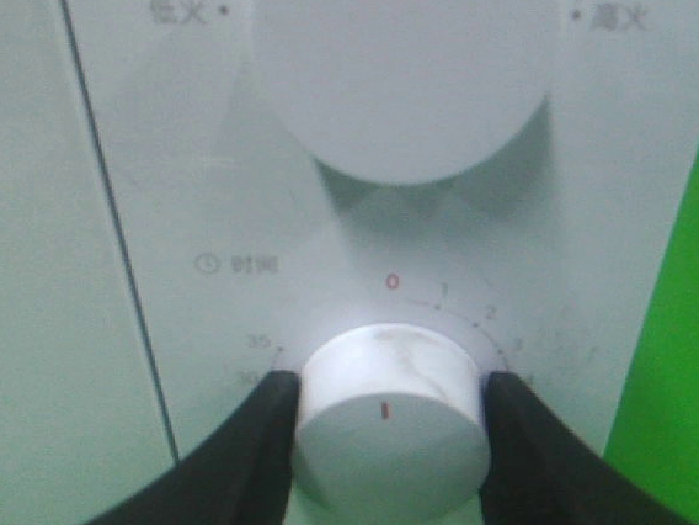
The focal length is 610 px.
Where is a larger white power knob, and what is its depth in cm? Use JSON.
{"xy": [403, 69], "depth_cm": 7.2}
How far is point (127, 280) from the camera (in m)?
0.11
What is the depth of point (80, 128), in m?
0.09
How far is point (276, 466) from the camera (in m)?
0.10
